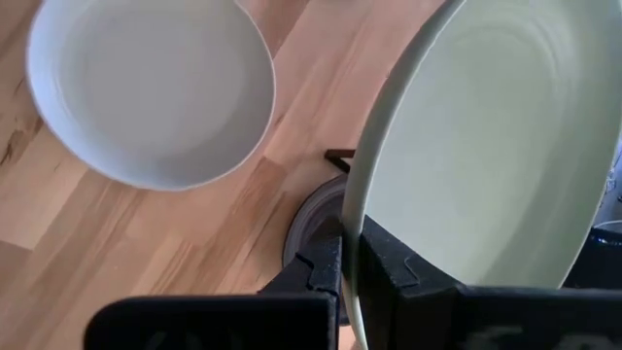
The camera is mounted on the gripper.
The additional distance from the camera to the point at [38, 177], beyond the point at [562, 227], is 72 mm.
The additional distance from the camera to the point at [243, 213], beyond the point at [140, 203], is 48 mm.
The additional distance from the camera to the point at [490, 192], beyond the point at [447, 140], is 29 mm.
